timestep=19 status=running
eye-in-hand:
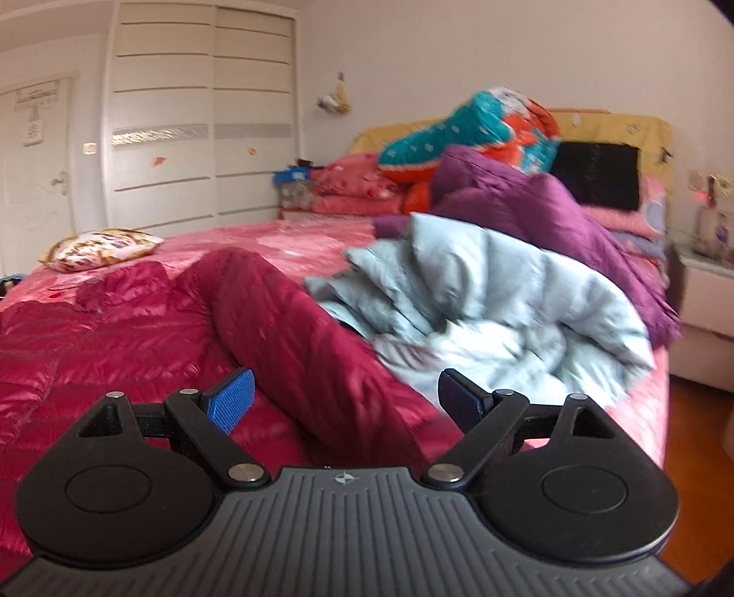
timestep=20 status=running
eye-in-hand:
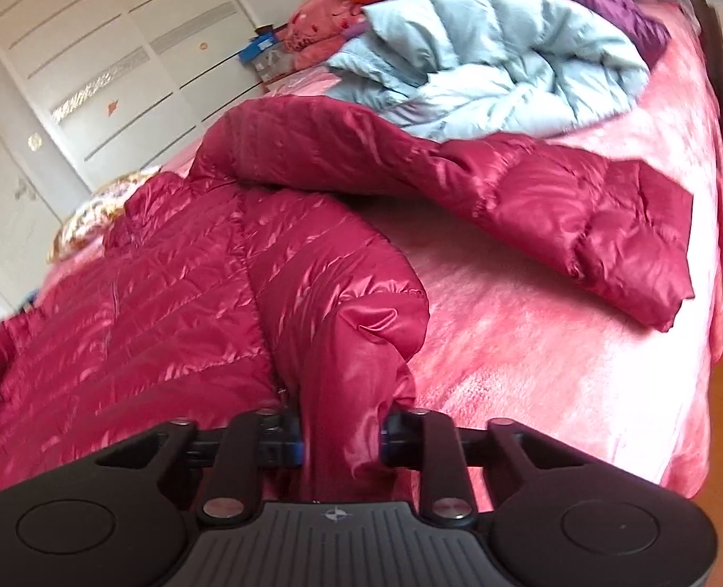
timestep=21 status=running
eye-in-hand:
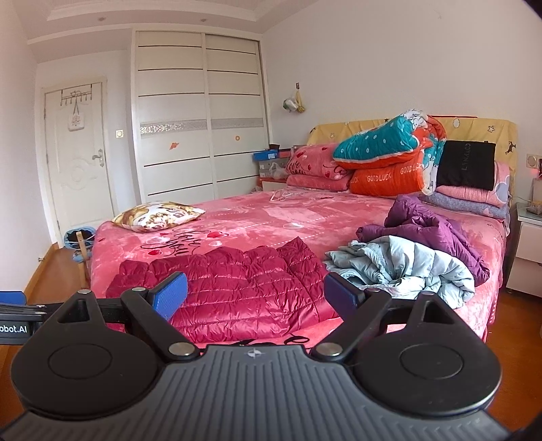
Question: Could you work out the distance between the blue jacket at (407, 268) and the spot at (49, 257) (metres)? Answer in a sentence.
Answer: Between the blue jacket at (407, 268) and the spot at (49, 257), the distance is 3.37 metres.

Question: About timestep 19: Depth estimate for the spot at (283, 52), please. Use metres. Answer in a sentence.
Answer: In camera coordinates, the spot at (283, 52) has a depth of 2.24 metres.

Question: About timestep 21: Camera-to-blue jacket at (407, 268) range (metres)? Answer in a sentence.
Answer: The distance between the camera and the blue jacket at (407, 268) comes out to 0.47 metres.

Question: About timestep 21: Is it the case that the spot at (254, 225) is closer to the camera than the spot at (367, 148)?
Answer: yes

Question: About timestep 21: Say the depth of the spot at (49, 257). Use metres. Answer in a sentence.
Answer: The camera sees the spot at (49, 257) at a depth of 2.19 metres.

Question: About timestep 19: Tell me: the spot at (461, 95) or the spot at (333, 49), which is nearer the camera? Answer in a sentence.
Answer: The spot at (461, 95) and the spot at (333, 49) differ in depth, and the closer of them is the spot at (461, 95).

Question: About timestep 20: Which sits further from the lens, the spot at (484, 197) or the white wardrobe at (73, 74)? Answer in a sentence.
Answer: Measured from the camera, the farther of the white wardrobe at (73, 74) and the spot at (484, 197) is the white wardrobe at (73, 74).

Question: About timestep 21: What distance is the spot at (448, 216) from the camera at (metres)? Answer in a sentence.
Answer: The spot at (448, 216) is at a depth of 1.00 metres.

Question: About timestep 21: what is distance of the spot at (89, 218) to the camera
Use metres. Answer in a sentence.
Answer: In camera coordinates, the spot at (89, 218) has a depth of 2.66 metres.

